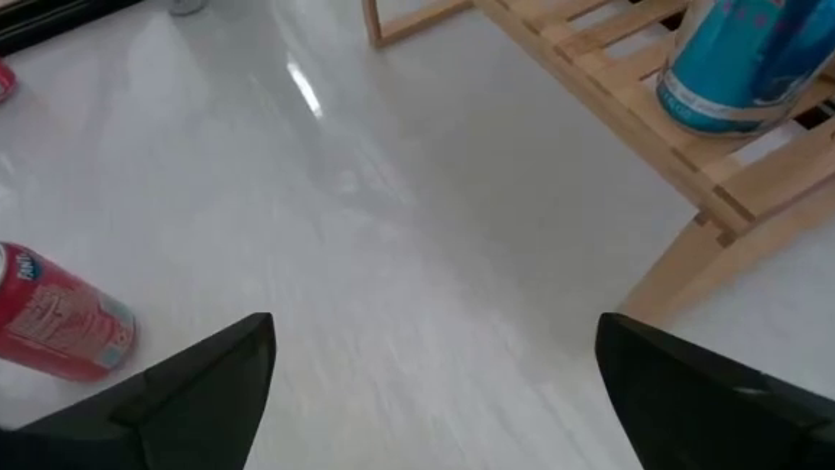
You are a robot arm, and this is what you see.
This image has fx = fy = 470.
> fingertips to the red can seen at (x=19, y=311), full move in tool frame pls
left by 0.231 m, then down by 0.069 m, then forward by 0.149 m
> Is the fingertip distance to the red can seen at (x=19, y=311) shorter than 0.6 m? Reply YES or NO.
YES
